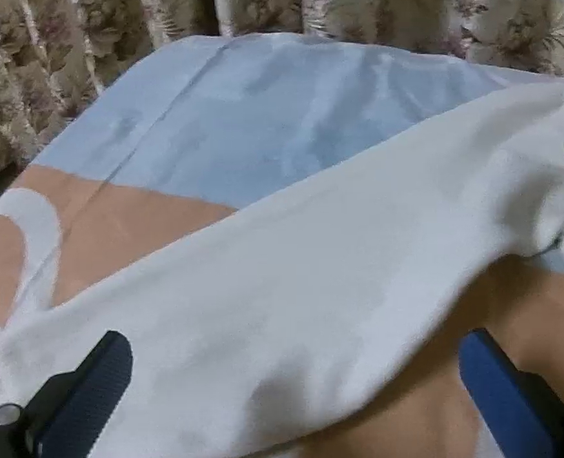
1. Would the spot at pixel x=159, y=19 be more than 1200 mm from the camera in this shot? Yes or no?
No
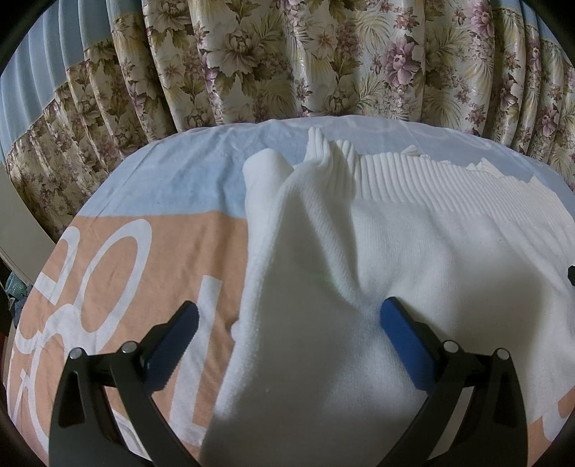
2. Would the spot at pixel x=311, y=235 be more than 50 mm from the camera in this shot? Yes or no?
Yes
